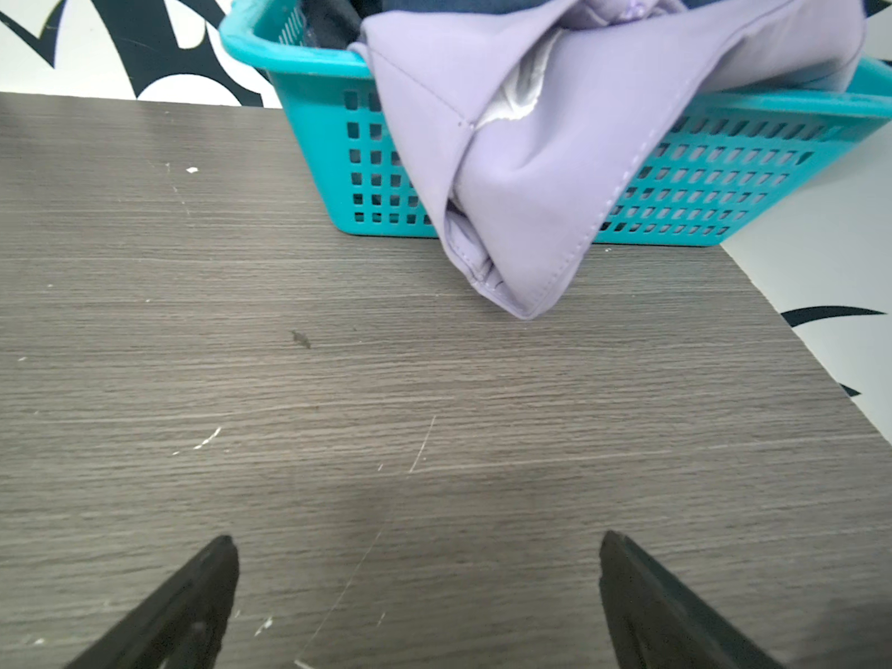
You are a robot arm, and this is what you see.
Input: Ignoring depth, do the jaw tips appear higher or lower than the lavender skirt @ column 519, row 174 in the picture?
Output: lower
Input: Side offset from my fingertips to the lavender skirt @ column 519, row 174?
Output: 3.1 cm to the right
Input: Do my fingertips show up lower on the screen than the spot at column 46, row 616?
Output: no
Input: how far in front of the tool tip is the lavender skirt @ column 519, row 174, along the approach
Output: 8.0 cm
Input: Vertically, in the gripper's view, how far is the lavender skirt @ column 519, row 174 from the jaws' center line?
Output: 7.7 cm up
